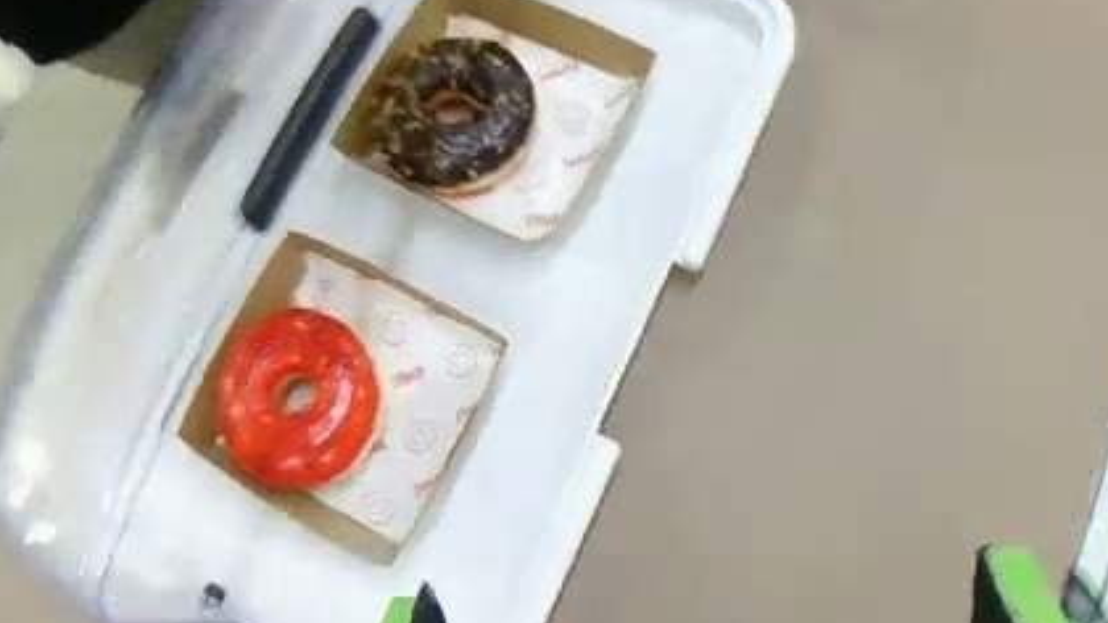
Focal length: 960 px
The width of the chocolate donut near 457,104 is 3 inches.
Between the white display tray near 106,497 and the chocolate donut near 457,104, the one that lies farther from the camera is the chocolate donut.
